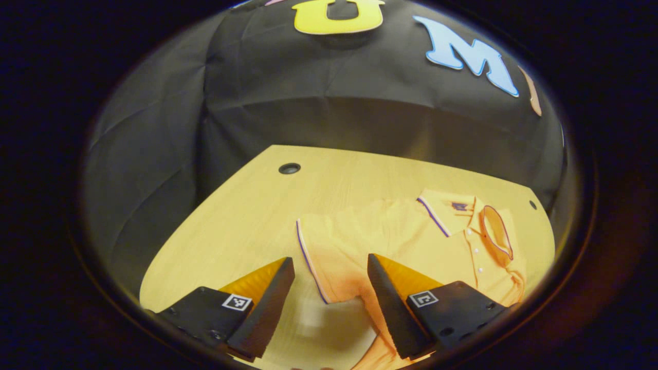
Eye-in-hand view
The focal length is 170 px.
Say the depth of the surface at [233, 121]. Give it in mm. Digits only.
568
depth of the unfolded sleeve at [334, 246]
Give it in mm. Digits only.
216
Which is at a greater distance from the camera, the surface at [446, 141] or the surface at [269, 234]?
surface at [446, 141]
how far away is the surface at [298, 238] from the camera in this shot
Give it in mm. Digits only.
229
Depth comparison between the surface at [255, 210] and the surface at [296, 186]: which is farther?
surface at [296, 186]
What depth does the camera see the surface at [370, 163] at? Give it in mm. Digits only.
439
